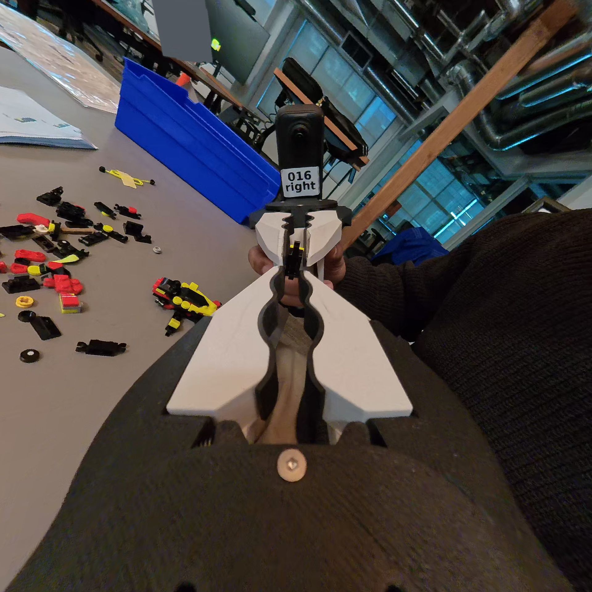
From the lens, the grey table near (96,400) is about 15.4cm away.
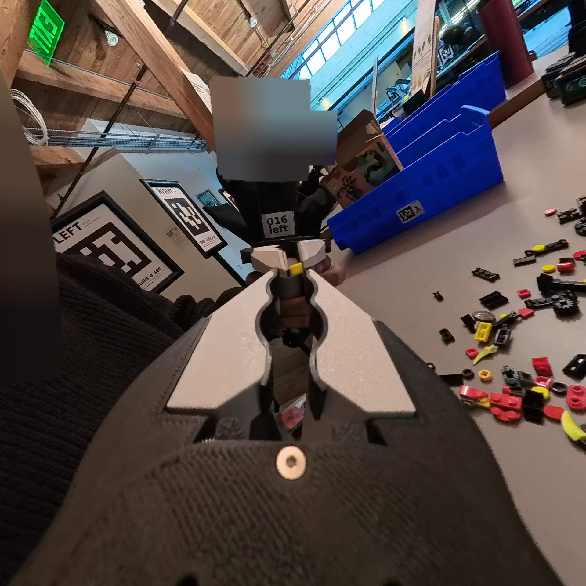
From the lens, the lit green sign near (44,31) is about 191.9cm away.
